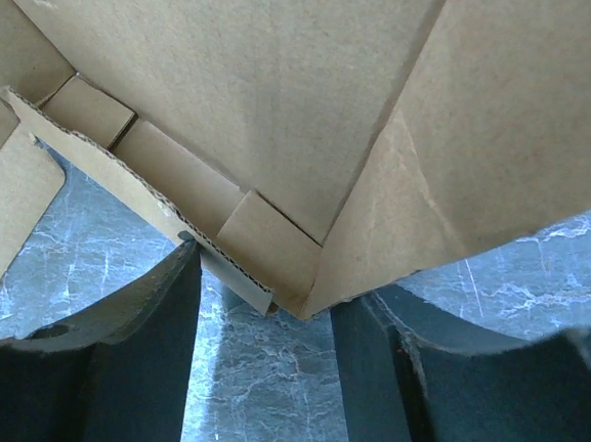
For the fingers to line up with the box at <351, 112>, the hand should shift 0.018 meters right.
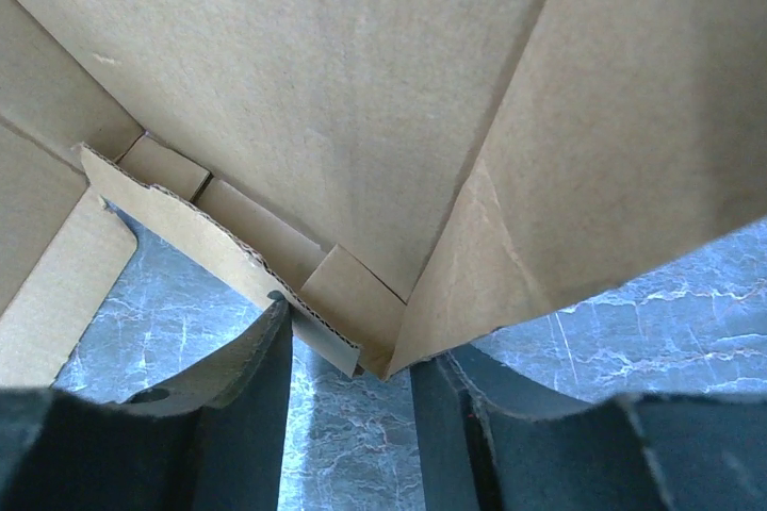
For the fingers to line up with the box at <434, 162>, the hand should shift 0.017 meters right.
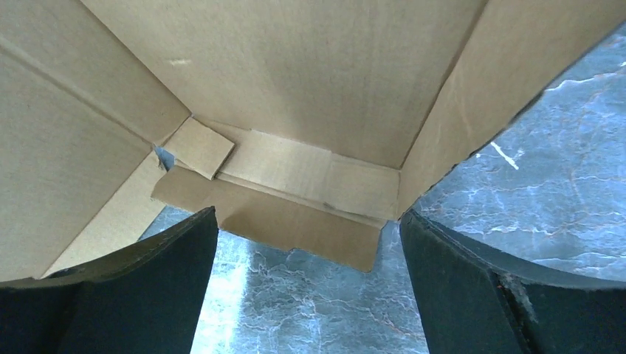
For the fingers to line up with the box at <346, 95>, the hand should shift 0.014 meters right.
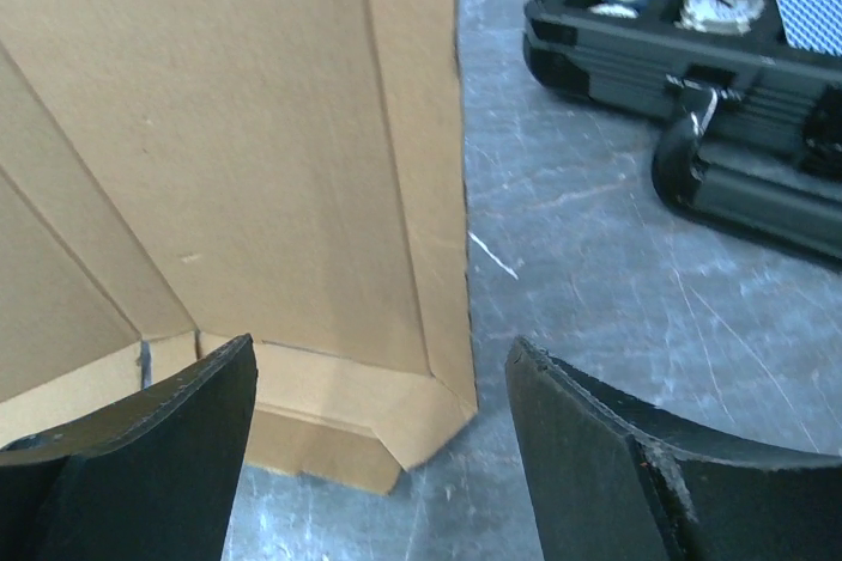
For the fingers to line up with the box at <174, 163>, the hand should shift 0.074 meters left.
